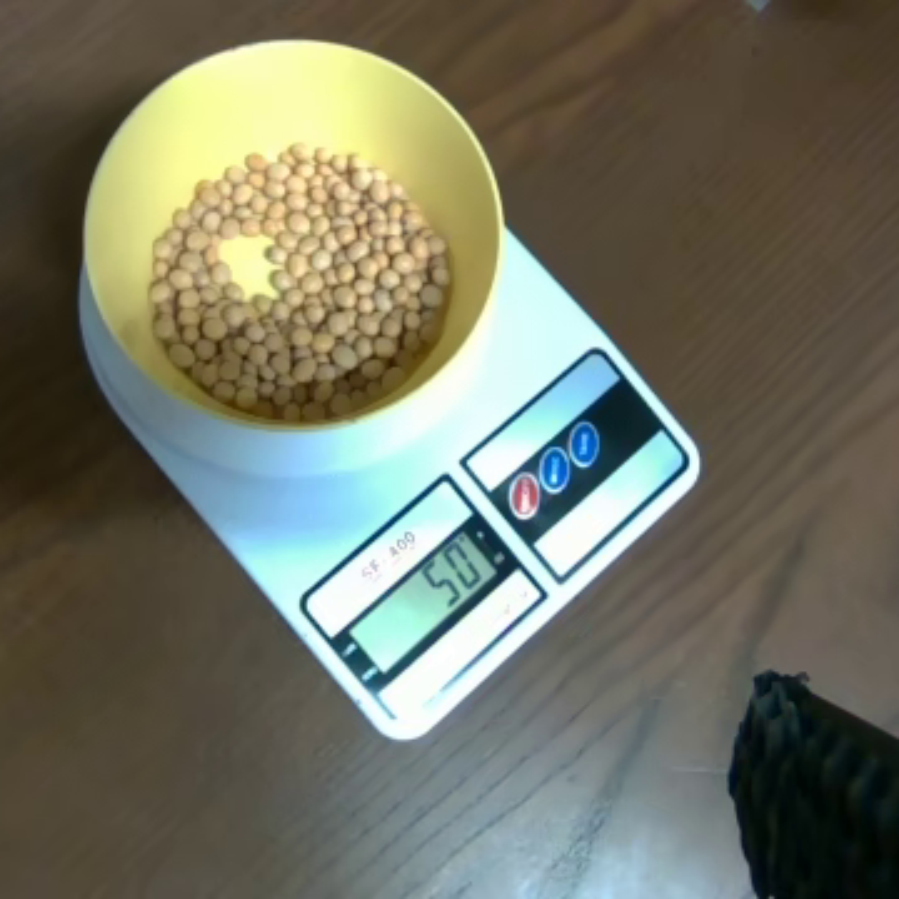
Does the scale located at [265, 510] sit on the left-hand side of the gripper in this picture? Yes.
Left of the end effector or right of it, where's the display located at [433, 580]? Right.
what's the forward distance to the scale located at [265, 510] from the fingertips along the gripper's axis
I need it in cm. 16.5 centimeters.
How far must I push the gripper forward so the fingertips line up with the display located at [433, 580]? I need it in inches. 6.2 inches.
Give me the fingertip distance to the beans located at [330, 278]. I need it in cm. 19.2 centimeters.
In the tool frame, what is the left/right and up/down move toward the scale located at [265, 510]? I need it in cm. Left 3.1 centimeters and down 6.5 centimeters.
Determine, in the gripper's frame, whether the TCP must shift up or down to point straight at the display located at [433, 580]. Down.
